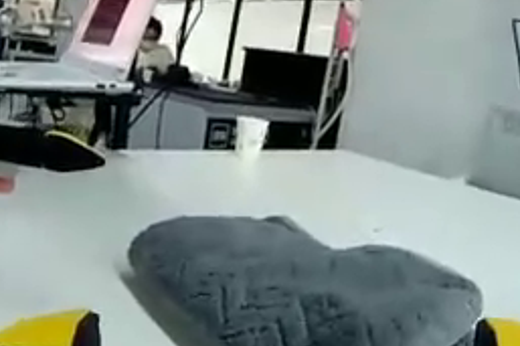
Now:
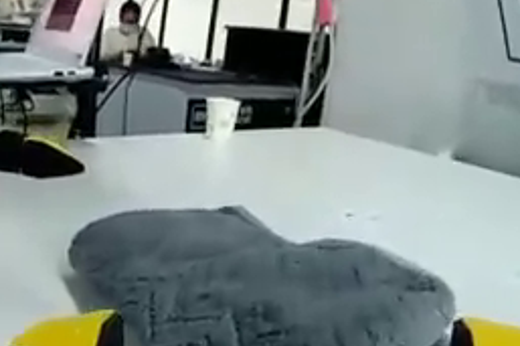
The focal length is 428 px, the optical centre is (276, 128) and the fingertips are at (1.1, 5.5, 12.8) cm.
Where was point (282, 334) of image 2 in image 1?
[346, 317]
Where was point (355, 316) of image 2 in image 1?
[403, 305]
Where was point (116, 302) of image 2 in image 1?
[184, 294]
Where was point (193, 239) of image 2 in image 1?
[250, 242]
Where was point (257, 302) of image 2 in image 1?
[320, 293]
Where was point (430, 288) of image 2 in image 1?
[462, 286]
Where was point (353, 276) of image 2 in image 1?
[395, 275]
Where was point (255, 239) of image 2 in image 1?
[304, 244]
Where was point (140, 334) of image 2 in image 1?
[211, 323]
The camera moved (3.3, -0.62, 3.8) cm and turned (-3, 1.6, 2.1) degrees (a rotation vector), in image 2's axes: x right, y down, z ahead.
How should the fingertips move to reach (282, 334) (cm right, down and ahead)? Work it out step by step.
Match in image 1: (346, 317)
Lens distortion: too large to triangulate
Depth ≈ 18.4 cm
Right of the camera ≈ 0.3 cm
Down from the camera ≈ 9.7 cm
From the fingertips = (right, down, depth) - fingertips = (0.3, 9.7, 18.4) - (1.1, 5.5, 12.8) = (-0.8, 4.2, 5.6) cm
Is that point where the fingertips would close? no
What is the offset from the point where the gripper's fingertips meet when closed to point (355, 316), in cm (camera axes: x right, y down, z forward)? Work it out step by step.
Match in image 1: (403, 305)
Lens distortion: significant, but it mostly cancels in the depth
Without the rotation = (403, 305) rotated by (3, -1.6, -2.1) degrees = (394, 274)
Parallax in y = 274 - 316 = -42 px
Pixels from centre = 274 - 128 = 146 px
Depth = (focal length * move down - pixels from centre * move ahead) / parallax = (428 * (-0.62) - 146 * 3.8) / (-42) = (-265.36 - 554.8) / (-42) = -820.16 / (-42) = 19.5 cm
Right of the camera ≈ 3.9 cm
Down from the camera ≈ 9.3 cm
From the fingertips = (right, down, depth) - fingertips = (3.9, 9.3, 19.5) - (1.1, 5.5, 12.8) = (2.8, 3.8, 6.7) cm
Is that point where the fingertips would close? no
